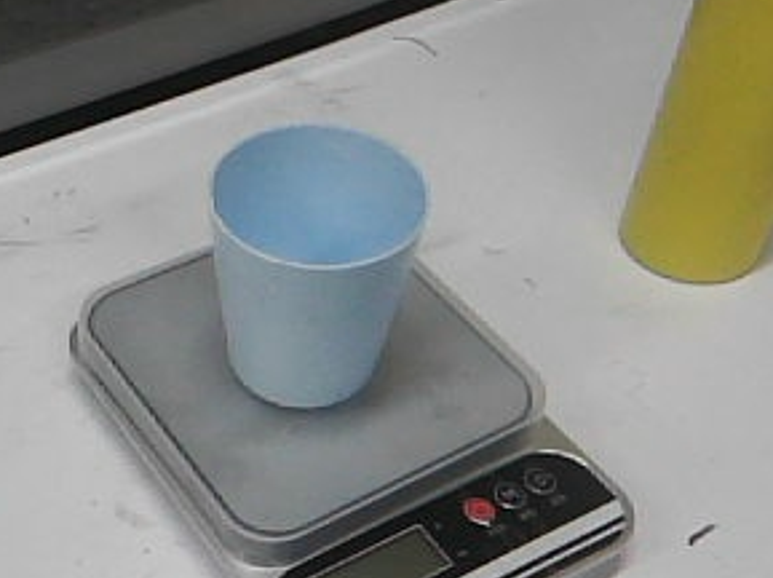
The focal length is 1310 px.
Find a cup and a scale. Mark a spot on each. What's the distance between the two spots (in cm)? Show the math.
Cup: at (319, 207), depth ≈ 48.3 cm
Scale: at (397, 525), depth ≈ 47.6 cm
Difference across the image ≈ 12.0 cm
Depth difference = 48.3 - 47.6 = 0.7 cm
Straight-line distance = sqrt(difference across the image^2 + depth difference^2) = sqrt(12.0^2 + 0.7^2) = 12.0 cm
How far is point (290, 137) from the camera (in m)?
0.466
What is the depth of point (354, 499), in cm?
46.8
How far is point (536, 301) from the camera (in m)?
0.591
